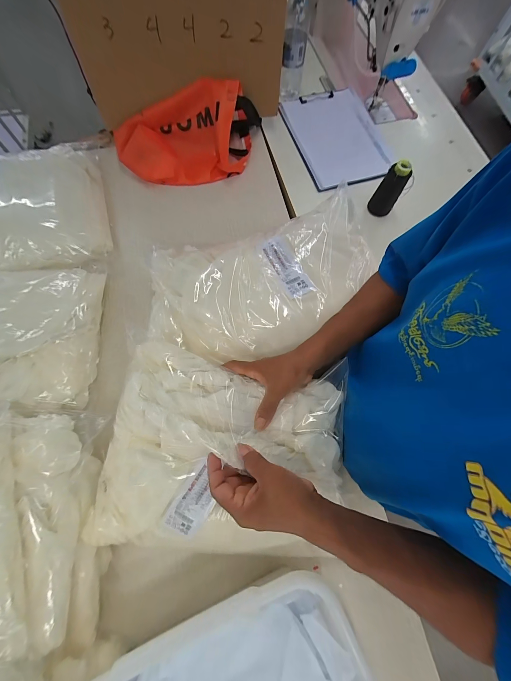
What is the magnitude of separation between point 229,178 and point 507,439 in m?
0.67

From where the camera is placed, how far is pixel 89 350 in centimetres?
48.1

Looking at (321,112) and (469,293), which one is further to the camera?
(321,112)

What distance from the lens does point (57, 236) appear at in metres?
0.50

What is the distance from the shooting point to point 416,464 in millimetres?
255

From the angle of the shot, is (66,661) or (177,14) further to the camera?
(177,14)

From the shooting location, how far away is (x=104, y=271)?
53.5 cm

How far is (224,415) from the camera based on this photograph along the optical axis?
1.187ft

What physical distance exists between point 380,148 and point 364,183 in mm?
124

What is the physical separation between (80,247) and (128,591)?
23.06 inches

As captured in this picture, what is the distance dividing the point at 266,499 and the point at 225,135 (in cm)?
68.9

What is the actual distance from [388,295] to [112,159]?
665mm

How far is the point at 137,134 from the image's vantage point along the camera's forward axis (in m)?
0.56

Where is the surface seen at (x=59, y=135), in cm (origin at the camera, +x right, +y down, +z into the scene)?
(-109.9, -114.9, 150.2)

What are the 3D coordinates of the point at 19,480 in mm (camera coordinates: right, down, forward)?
(-309, 184, 351)

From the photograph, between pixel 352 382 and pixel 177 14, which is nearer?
pixel 352 382

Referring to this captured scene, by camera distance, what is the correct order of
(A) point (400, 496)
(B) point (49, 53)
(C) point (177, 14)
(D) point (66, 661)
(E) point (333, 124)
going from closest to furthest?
(A) point (400, 496)
(D) point (66, 661)
(C) point (177, 14)
(E) point (333, 124)
(B) point (49, 53)

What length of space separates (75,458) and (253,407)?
0.27 metres

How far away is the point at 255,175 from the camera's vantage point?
0.62m

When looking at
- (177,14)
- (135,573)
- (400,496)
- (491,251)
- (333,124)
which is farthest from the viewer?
(333,124)

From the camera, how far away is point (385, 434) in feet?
0.97

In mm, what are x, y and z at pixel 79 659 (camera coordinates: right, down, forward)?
(-223, 405, 339)

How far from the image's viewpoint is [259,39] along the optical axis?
51.1cm
